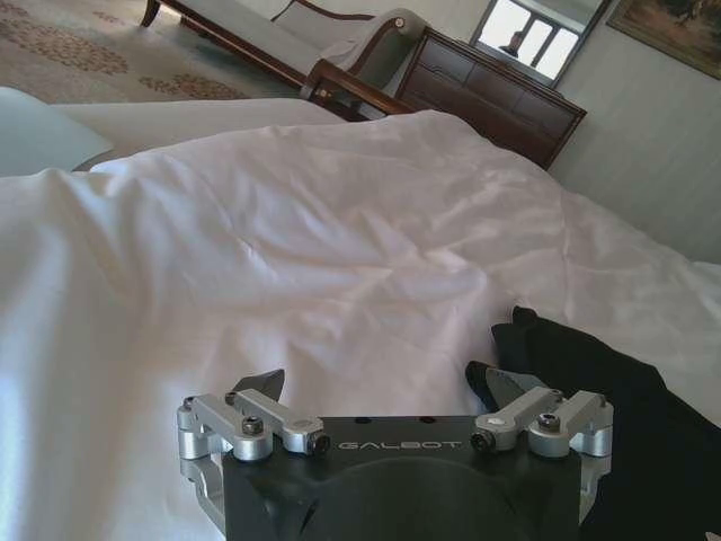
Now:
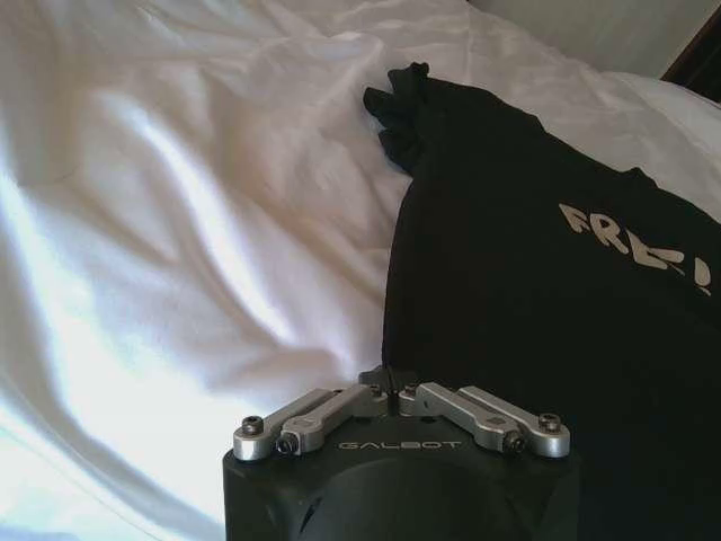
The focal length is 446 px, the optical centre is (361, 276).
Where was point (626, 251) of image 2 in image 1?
out of view
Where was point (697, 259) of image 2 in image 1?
out of view
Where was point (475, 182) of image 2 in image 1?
[600, 509]
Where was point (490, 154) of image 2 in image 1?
[612, 451]
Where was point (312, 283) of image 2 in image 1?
out of view
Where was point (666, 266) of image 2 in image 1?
out of view
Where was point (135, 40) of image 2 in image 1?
[229, 281]
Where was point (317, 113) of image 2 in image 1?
[412, 403]
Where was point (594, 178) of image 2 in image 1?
out of view
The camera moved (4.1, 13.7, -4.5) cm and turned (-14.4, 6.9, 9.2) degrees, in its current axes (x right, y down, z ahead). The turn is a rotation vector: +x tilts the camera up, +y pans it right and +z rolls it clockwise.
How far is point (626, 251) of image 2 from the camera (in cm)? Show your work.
Same point in image 1: out of view, so can't triangulate
Estimated depth: about 42.2 cm
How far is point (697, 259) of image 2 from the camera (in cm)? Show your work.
Same point in image 1: out of view, so can't triangulate
Estimated depth: about 47.0 cm
